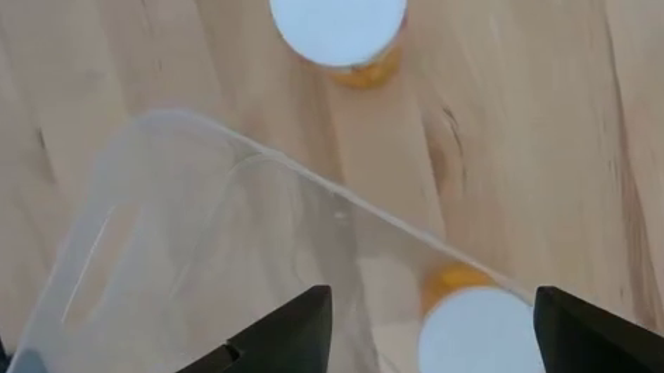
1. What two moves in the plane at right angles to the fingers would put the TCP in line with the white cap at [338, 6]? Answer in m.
left 0.030 / up 0.071
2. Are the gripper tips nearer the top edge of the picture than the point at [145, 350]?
yes
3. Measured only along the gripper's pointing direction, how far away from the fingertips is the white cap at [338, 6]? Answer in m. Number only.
0.065
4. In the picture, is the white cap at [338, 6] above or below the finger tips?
above
